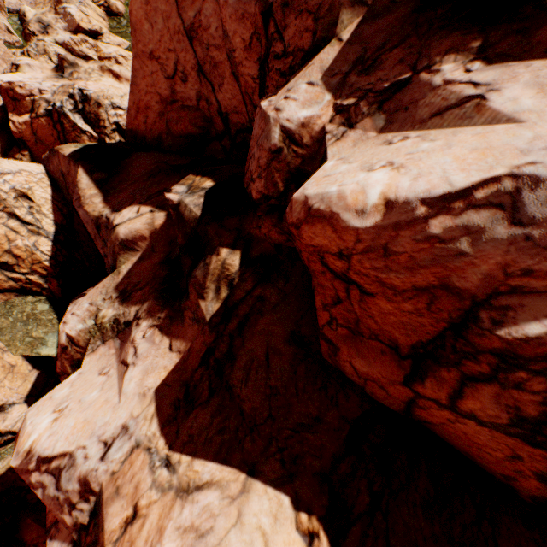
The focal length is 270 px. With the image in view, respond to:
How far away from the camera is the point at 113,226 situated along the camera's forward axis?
17047 millimetres

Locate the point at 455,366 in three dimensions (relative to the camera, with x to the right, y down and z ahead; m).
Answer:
(4.17, 2.12, 6.25)

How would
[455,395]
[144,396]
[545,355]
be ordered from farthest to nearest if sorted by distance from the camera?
[144,396]
[455,395]
[545,355]

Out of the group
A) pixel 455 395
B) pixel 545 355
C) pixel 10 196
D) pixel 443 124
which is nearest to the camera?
pixel 545 355

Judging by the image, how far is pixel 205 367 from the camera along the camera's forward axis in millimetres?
10672

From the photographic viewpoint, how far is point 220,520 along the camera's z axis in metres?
7.19

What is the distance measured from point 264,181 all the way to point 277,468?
9828 millimetres

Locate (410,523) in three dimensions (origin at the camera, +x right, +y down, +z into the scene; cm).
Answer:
(343, 624, 683)

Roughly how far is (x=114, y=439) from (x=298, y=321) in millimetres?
8104

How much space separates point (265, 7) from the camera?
12.8m

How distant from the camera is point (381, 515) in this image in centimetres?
690

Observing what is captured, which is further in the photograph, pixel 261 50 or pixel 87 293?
pixel 87 293

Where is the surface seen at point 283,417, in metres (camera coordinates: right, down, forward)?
(0.32, 4.68, 8.89)

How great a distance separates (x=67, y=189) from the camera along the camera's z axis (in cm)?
2289

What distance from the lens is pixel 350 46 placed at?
1057cm

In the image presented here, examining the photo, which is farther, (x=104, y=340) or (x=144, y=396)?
(x=104, y=340)

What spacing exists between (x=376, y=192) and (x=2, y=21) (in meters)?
44.6

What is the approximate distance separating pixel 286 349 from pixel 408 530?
5625 mm

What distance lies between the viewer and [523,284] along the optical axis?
17.0ft

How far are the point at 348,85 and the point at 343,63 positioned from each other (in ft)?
3.47

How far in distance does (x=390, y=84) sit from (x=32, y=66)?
120 ft

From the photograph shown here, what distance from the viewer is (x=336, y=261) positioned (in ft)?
23.9

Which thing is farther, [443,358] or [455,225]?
[443,358]
